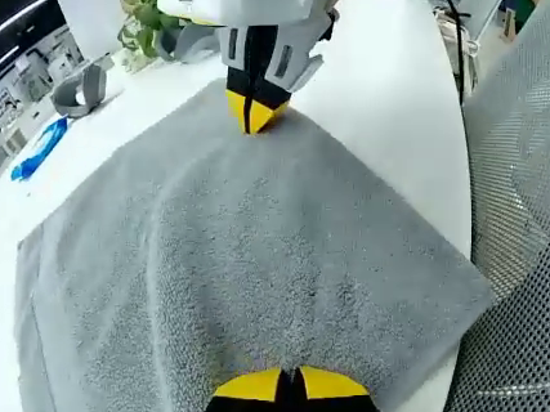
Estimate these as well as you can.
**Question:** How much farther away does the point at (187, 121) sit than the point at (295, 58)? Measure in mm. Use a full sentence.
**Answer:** The distance from the camera to the point at (187, 121) exceeds that to the point at (295, 58) by 133 mm.

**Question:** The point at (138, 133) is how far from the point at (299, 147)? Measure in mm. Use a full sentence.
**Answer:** Measured point to point, the point at (299, 147) and the point at (138, 133) are 232 mm apart.

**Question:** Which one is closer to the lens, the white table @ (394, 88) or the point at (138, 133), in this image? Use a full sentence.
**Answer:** Comparing the white table @ (394, 88) with the point at (138, 133), the nearer to the camera is the white table @ (394, 88).

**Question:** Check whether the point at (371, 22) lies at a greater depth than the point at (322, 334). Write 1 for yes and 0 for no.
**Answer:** 1

